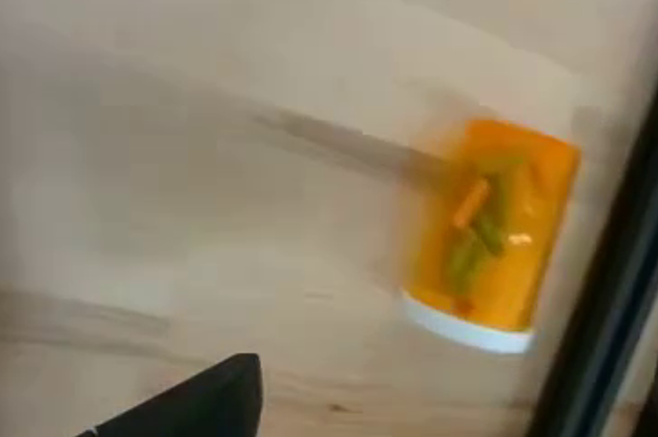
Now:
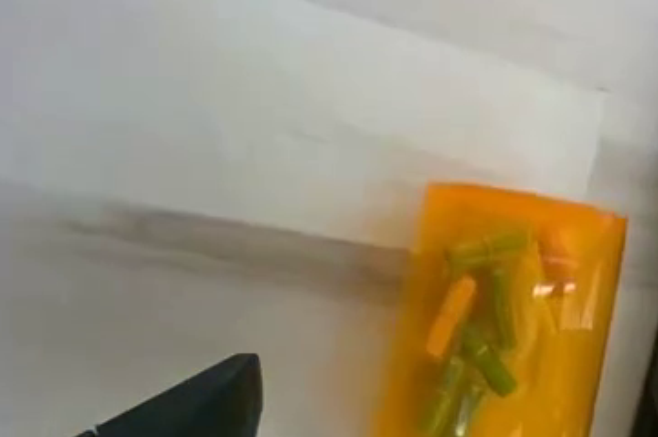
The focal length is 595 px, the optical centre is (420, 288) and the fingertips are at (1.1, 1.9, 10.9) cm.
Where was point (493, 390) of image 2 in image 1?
[490, 253]
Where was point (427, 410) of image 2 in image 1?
[449, 259]
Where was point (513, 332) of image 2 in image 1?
[510, 214]
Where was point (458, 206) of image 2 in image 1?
[486, 136]
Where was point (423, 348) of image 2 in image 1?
[451, 222]
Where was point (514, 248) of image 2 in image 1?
[514, 166]
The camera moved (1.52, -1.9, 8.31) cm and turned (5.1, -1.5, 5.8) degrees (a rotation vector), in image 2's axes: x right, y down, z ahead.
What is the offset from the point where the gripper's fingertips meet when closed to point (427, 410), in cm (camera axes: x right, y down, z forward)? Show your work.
Same point in image 1: (449, 259)
Lens distortion: small
Without the rotation = (449, 259) rotated by (-5.1, 1.5, -5.8) degrees = (464, 308)
Shift in y = 308 - 410 = -102 px
Pixels from centre = 308 - 288 = 20 px
Depth = (focal length × move down - pixels from centre × move ahead) / shift = (595 × (-1.9) - 20 × 8.31) / (-102) = (-1130.5 - 166.2) / (-102) = -1296.7 / (-102) = 12.7 cm
Right of the camera = (x - centre x) × depth / focal length = (427 - 420) × 12.7 / 595 = 0.1 cm
Down from the camera = (y - centre y) × depth / focal length = (410 - 288) × 12.7 / 595 = 2.6 cm
Offset = (right, down, depth) - fingertips = (0.1, 2.6, 12.7) - (1.1, 1.9, 10.9) = (-1.0, 0.7, 1.8) cm
If I closed now, would that point be between the fingertips? maybe
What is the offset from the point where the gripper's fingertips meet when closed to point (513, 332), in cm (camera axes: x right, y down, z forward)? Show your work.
Same point in image 1: (510, 214)
Lens distortion: small
Without the rotation = (510, 214) rotated by (-5.1, 1.5, -5.8) degrees = (520, 258)
Shift in y = 258 - 332 = -74 px
Pixels from centre = 258 - 288 = -30 px
Depth = (focal length × move down - pixels from centre × move ahead) / shift = (595 × (-1.9) - (-30) × 8.31) / (-74) = (-1130.5 - (-249.3)) / (-74) = -881.2 / (-74) = 11.9 cm
Right of the camera = (x - centre x) × depth / focal length = (513 - 420) × 11.9 / 595 = 1.9 cm
Down from the camera = (y - centre y) × depth / focal length = (332 - 288) × 11.9 / 595 = 0.9 cm
Offset = (right, down, depth) - fingertips = (1.9, 0.9, 11.9) - (1.1, 1.9, 10.9) = (0.8, -1.0, 1.0) cm
If I closed now, would that point be between the fingertips? maybe
